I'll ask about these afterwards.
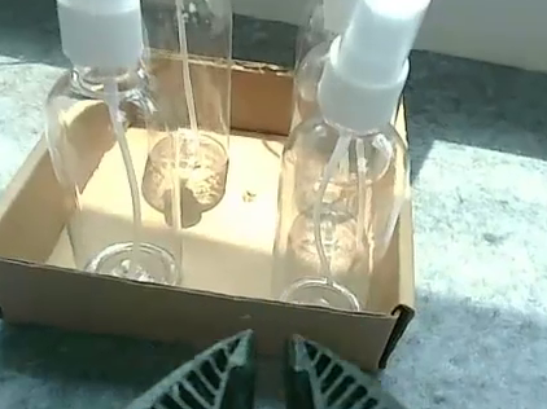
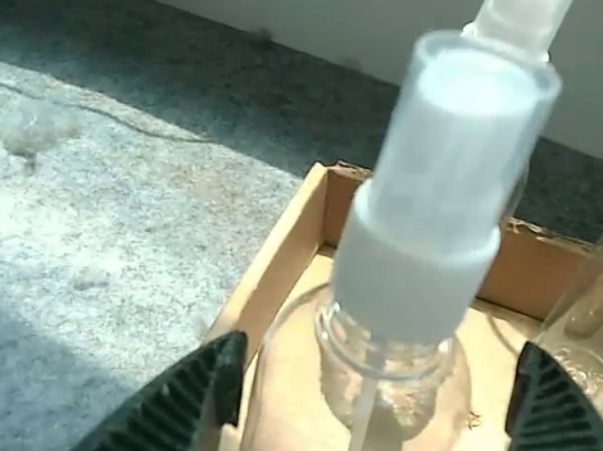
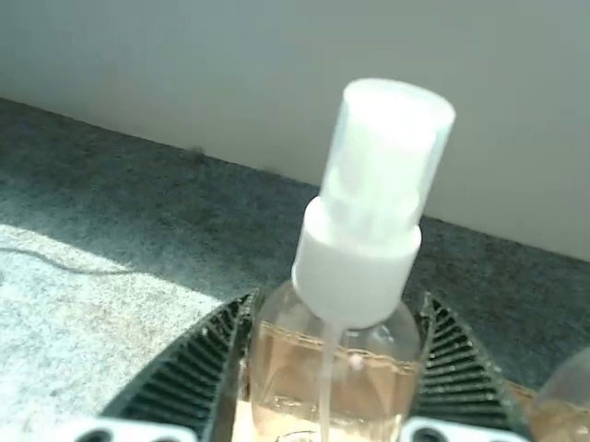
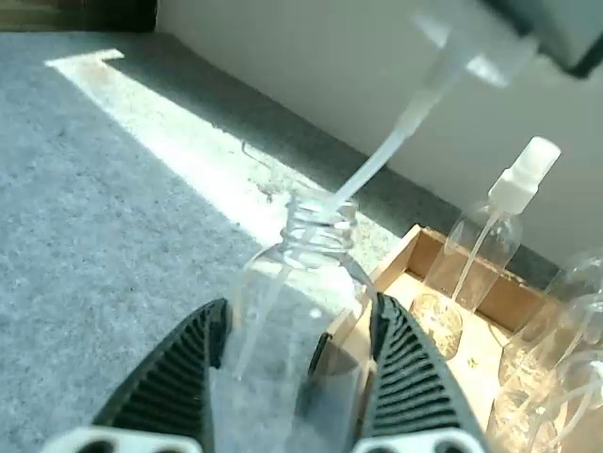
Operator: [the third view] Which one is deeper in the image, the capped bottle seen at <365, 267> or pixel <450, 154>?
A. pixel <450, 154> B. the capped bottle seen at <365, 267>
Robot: A.
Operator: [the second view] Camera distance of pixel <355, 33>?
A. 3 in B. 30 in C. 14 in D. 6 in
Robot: C.
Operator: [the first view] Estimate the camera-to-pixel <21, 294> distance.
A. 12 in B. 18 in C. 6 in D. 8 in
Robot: D.
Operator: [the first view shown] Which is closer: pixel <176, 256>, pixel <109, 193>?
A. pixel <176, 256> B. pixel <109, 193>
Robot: B.
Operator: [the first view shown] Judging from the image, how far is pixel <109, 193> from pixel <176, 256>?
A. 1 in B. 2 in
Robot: B.
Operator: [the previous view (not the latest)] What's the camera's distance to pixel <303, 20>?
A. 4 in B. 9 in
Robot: B.
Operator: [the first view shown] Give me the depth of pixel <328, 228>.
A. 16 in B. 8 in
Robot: B.
